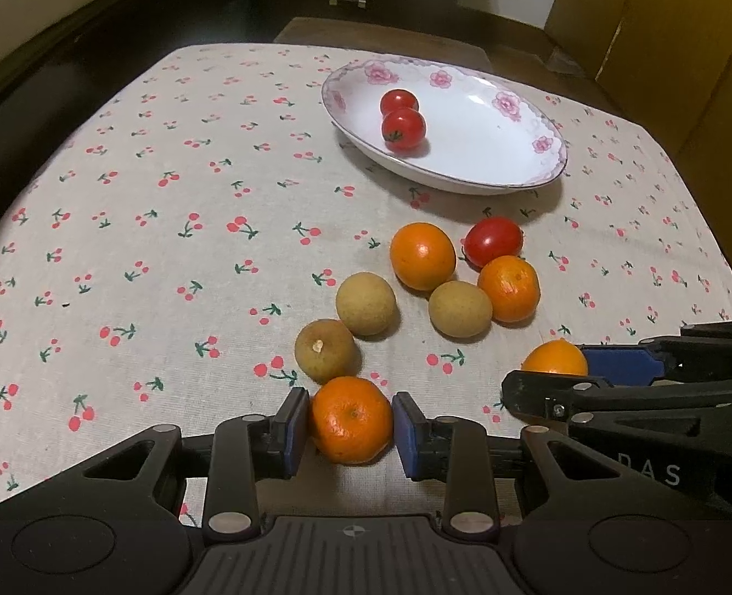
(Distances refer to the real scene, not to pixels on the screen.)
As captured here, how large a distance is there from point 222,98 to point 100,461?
1.052 ft

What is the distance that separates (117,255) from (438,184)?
19.0cm

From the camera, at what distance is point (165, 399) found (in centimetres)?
16.2

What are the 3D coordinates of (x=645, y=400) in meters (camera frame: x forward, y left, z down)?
(0.101, -0.086, 0.031)

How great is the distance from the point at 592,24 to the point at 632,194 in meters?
1.056

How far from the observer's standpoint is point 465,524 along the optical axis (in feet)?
0.198

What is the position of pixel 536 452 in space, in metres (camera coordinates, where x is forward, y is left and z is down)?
(0.083, -0.039, 0.035)

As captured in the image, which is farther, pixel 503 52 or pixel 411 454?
pixel 503 52

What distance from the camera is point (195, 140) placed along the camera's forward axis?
265 millimetres

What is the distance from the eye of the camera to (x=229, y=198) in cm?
23.4

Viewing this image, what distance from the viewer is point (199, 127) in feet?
0.910

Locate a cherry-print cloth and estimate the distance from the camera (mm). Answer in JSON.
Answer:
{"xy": [134, 210], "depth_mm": 219}

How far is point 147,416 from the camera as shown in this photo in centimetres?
15.6

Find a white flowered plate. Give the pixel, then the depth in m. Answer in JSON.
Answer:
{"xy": [529, 167], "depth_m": 0.284}

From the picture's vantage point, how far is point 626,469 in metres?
0.068

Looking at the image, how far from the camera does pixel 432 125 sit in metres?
0.308

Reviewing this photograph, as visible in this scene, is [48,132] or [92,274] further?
[48,132]

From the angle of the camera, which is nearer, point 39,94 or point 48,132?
point 39,94

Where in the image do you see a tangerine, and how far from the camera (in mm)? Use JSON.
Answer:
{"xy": [351, 420], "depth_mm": 144}

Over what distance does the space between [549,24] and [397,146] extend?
1418mm
